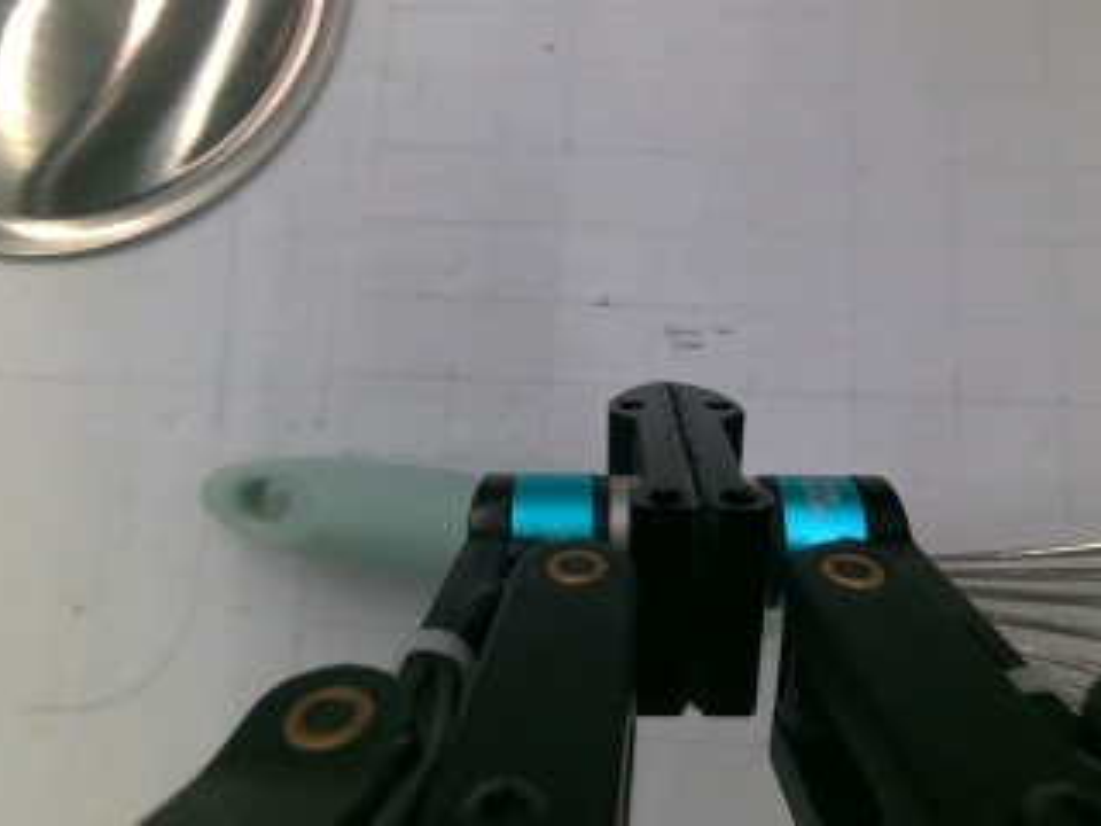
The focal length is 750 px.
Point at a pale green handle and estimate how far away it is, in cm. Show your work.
Position in the image: (369, 514)
Endpoints: (331, 559), (343, 460)
Apparent span = √((343 - 331)² + (559 - 460)²) = 100 px
Actual span ≈ 2.1 cm
Distance = focal length · actual span / apparent span = 750 · 2.1 / 100 = 15.8 cm
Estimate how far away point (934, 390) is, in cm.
17.4
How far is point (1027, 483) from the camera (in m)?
0.169
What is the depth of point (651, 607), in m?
0.074
